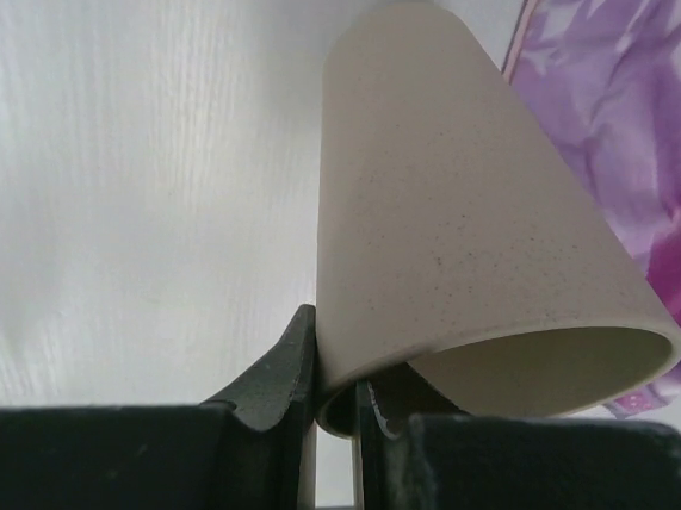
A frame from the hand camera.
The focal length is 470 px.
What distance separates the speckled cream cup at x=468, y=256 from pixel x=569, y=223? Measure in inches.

Measured point to point, the speckled cream cup at x=468, y=256 and pixel x=569, y=223 are 1.0in apart.

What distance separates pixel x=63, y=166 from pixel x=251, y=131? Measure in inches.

Measured point to point, pixel x=63, y=166 and pixel x=251, y=131 are 3.1in apart.

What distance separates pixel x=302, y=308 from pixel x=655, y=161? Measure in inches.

Measured point to point, pixel x=302, y=308 and pixel x=655, y=161 are 8.4in apart.

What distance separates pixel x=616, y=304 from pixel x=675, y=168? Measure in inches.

Measured point to point, pixel x=616, y=304 and pixel x=675, y=168 are 8.2in apart.

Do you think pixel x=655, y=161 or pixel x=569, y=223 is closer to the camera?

Between pixel x=655, y=161 and pixel x=569, y=223, the lens is nearest to pixel x=569, y=223.

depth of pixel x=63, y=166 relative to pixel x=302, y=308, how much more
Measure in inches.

The distance from the camera to pixel x=63, y=166 minus the distance to pixel x=302, y=308 comes out to 2.2in.

